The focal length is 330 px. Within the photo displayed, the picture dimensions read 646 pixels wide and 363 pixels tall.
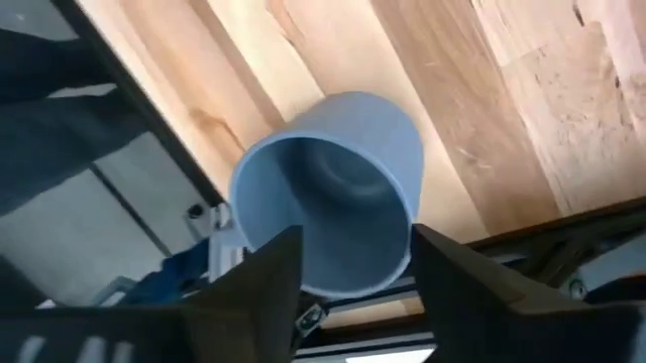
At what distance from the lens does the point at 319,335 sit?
328 millimetres

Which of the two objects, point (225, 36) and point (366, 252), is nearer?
point (366, 252)

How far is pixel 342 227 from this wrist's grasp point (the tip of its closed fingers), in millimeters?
102

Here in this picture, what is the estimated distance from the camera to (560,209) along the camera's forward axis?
198 millimetres

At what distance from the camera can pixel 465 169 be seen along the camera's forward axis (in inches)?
8.09

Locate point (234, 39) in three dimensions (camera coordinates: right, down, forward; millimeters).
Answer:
(-62, -93, 212)

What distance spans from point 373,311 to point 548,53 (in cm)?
23.1

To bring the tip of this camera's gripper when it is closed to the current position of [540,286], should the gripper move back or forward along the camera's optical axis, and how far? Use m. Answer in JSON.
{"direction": "back", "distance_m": 0.044}

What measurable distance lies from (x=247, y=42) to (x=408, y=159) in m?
0.13

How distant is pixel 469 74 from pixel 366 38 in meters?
0.06

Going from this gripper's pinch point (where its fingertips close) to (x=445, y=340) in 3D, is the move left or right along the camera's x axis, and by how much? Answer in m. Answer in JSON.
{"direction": "right", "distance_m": 0.018}

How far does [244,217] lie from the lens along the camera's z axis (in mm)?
161

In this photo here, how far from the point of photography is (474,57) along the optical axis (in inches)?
6.87

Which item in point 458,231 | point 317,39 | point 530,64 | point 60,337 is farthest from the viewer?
point 458,231

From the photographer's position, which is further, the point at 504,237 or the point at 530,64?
the point at 504,237

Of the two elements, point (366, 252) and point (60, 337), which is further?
point (366, 252)

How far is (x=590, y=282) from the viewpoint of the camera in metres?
0.17

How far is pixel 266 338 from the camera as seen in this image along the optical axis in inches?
2.55

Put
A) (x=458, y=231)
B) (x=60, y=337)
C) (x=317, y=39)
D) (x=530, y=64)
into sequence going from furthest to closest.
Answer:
(x=458, y=231), (x=317, y=39), (x=530, y=64), (x=60, y=337)

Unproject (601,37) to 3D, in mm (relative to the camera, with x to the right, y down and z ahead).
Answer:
(129, -69, 154)

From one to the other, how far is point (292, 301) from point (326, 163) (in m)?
0.15

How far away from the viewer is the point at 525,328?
0.05m

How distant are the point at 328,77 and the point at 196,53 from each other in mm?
97

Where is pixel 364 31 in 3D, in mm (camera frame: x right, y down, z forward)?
(20, -85, 185)

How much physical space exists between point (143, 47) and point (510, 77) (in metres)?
0.24

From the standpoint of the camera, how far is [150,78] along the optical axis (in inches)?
9.71

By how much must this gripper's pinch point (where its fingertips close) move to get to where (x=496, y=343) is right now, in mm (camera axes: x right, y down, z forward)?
(21, 12, -48)
